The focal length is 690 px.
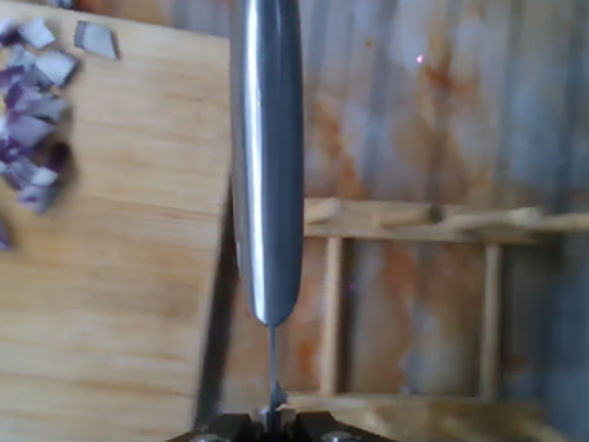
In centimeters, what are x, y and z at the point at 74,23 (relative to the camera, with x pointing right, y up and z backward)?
(-11.8, 10.5, -37.2)

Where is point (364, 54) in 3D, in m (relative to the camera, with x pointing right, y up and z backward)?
(0.041, 0.098, -0.409)

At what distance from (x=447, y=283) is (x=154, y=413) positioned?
184mm

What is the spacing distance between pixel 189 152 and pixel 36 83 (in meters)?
0.09

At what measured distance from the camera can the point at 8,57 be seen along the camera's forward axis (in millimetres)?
366

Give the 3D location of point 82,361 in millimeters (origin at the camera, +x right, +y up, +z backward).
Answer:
(-114, -75, -371)

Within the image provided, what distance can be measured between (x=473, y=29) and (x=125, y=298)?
0.26m

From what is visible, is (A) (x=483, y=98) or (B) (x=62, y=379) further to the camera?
(A) (x=483, y=98)

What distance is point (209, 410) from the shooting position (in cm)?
39.3

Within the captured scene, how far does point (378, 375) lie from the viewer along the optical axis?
40.4cm

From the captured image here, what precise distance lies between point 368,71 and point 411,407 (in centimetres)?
19.6

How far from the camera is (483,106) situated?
416 mm

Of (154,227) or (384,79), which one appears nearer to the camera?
(154,227)

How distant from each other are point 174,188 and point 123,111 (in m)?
0.05

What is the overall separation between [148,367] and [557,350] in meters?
0.24

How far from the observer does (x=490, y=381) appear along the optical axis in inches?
16.12

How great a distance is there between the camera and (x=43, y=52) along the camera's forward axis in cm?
36.8

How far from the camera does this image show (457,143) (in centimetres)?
41.4

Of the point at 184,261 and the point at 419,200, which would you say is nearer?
the point at 184,261

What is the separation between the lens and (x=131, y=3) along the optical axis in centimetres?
39.3

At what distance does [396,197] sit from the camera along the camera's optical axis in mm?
408
